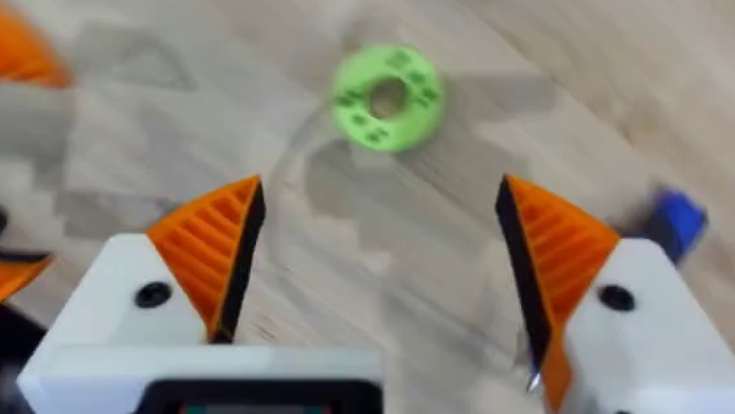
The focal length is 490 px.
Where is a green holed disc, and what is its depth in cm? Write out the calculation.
Location: (389, 94)
Edge pixels: (389, 47), (389, 151)
Apparent size = 151 − 47 = 104 px
Physical size ≈ 8.5 cm
Distance from the camera = focal length × physical size ÷ apparent size = 490 × 8.5 ÷ 104 = 40.0 cm
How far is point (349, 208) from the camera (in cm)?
43.2
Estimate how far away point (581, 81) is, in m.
0.419
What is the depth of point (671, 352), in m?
0.093
